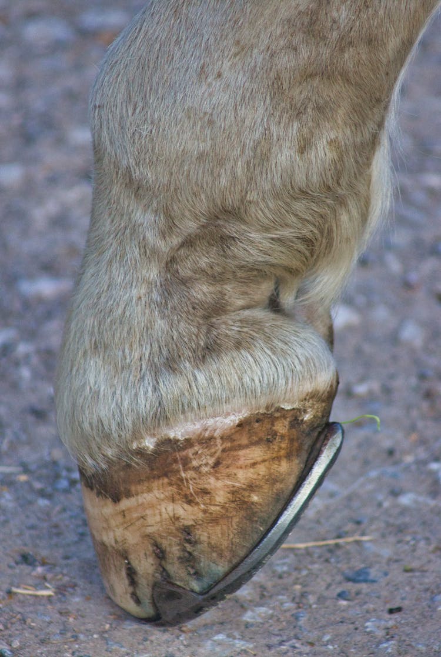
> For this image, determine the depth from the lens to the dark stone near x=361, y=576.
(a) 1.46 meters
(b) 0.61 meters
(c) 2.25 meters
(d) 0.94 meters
b
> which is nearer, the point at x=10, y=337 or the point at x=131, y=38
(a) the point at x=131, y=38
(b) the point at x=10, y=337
a
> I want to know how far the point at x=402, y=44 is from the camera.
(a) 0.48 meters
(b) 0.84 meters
a
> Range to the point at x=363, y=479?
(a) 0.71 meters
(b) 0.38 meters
a
